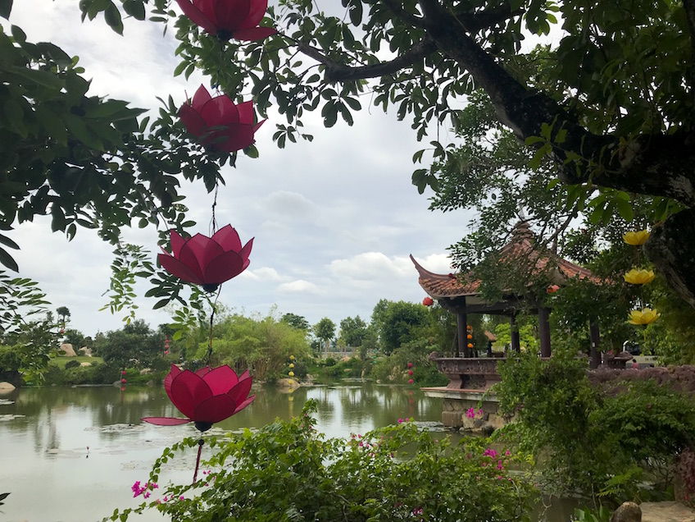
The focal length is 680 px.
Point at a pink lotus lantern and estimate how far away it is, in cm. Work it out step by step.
Location: (206, 258)
Opposite edges: (159, 262), (250, 253)
Span in pixels = sqrt((250 - 159)^2 + (262 - 253)^2) = 91 px
Actual span ≈ 33.4 cm
Depth = focal length * actual span / span in pixels = 680 * 33.4 / 91 = 249.6 cm
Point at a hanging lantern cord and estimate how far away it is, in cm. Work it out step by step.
Location: (211, 335)
Opposite edges: (208, 365), (218, 292)
Span in pixels = sqrt((218 - 208)^2 + (365 - 292)^2) = 74 px
Actual span ≈ 28.0 cm
Depth = focal length * actual span / span in pixels = 680 * 28.0 / 74 = 257.3 cm
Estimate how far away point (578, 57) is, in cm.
341.3
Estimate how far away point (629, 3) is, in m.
3.504
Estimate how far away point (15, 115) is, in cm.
217.1
